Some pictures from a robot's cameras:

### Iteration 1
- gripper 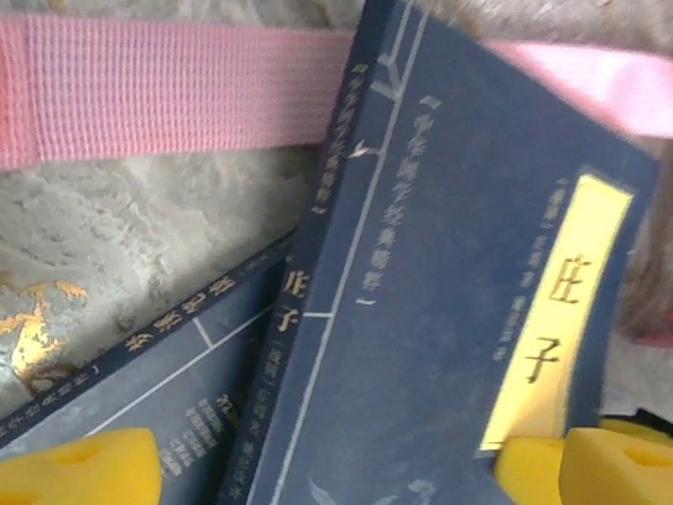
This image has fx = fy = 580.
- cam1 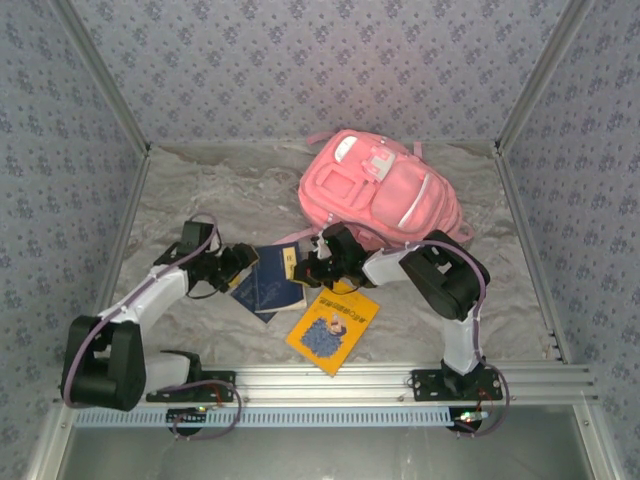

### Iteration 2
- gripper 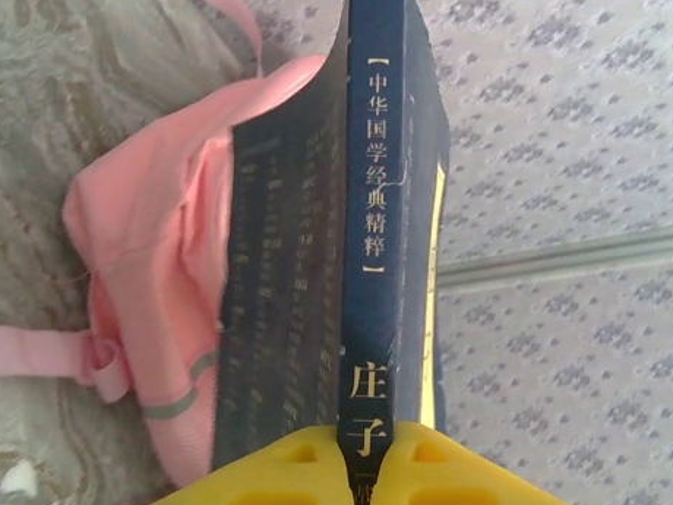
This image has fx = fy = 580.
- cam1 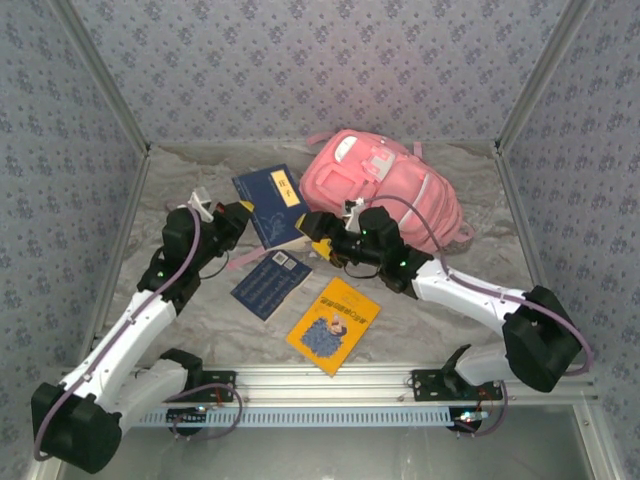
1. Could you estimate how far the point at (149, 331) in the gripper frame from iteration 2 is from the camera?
31.6 centimetres
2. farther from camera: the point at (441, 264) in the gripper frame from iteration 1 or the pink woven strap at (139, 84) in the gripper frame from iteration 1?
the point at (441, 264) in the gripper frame from iteration 1
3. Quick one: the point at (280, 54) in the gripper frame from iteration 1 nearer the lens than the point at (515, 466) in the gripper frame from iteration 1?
yes
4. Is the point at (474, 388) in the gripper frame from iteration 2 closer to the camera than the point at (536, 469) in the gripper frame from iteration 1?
no
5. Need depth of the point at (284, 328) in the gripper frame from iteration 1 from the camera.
12.4 centimetres
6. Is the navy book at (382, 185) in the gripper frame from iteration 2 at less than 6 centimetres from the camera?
no
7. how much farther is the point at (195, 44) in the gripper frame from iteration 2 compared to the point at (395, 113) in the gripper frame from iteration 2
42.9 centimetres
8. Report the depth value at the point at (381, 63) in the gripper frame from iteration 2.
8.7 centimetres
